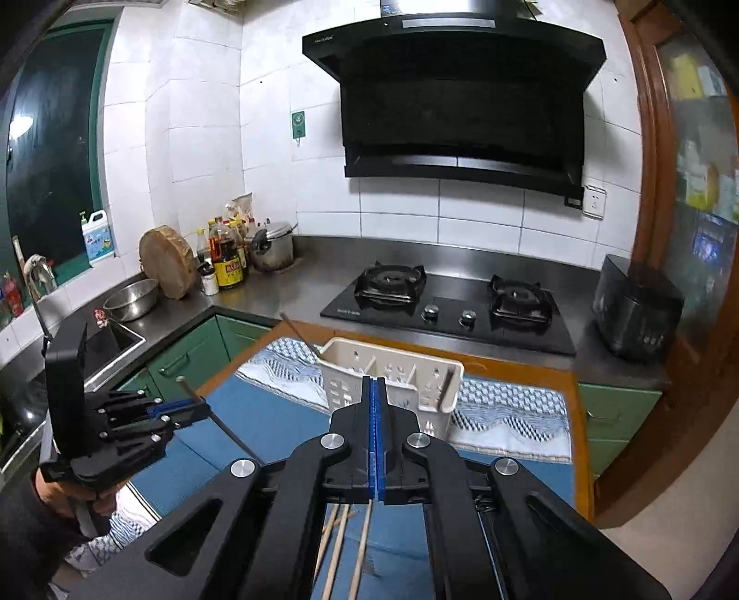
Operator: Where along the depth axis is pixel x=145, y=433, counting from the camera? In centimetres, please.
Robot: I'd estimate 15.9 centimetres.
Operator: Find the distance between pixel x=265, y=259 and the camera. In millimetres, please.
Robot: That's 1157 millimetres.
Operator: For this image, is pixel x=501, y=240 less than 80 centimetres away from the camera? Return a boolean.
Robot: False
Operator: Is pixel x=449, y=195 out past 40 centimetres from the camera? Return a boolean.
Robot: True
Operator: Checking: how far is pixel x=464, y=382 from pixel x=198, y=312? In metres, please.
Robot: Close to 0.894 metres.
